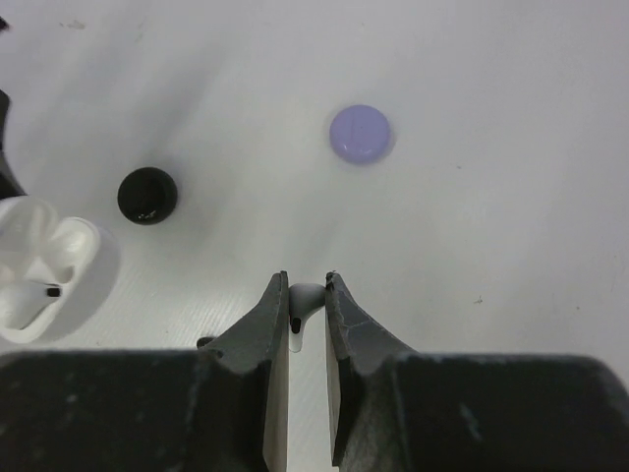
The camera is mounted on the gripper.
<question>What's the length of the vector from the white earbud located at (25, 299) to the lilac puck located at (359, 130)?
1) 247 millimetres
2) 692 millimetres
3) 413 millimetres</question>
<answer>1)</answer>
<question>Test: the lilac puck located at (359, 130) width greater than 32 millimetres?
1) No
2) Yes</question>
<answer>2)</answer>
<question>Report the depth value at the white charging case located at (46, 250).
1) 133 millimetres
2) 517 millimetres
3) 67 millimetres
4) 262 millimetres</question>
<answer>1)</answer>
